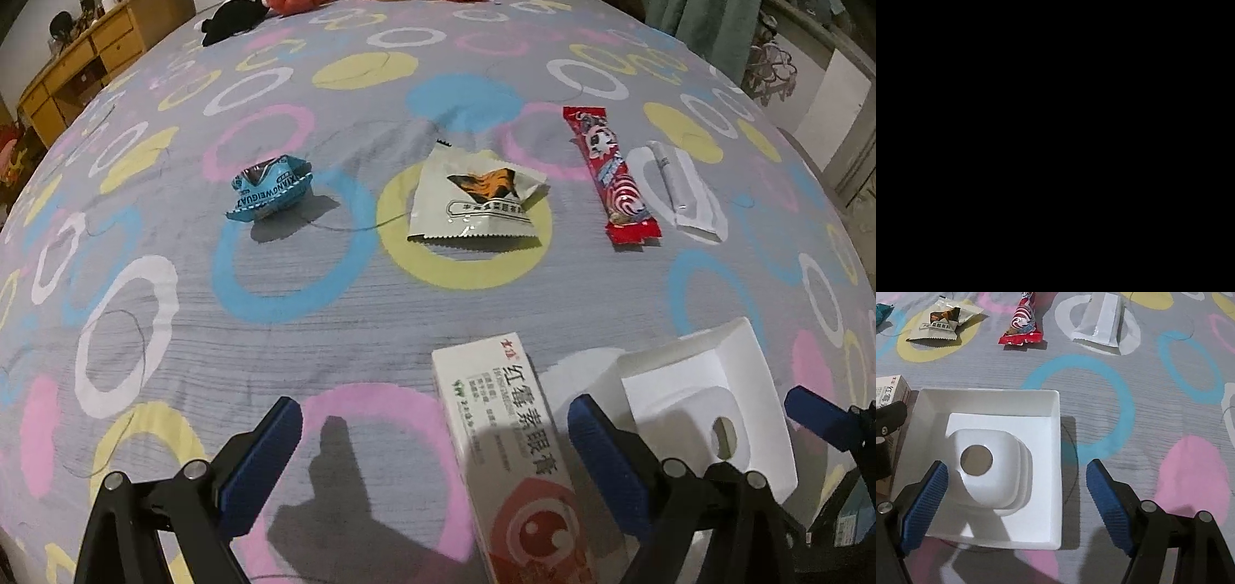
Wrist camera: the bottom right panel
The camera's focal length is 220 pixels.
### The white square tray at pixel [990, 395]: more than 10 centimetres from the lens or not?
Yes.

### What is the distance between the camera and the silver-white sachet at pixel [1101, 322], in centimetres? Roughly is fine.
I'd say 20 centimetres.

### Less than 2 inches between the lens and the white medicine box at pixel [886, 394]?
No.

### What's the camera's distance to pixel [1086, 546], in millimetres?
135 millimetres.

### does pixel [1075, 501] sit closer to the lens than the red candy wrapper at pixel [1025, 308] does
Yes.

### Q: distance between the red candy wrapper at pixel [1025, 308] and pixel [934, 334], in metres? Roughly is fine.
Best guess: 0.10 metres.

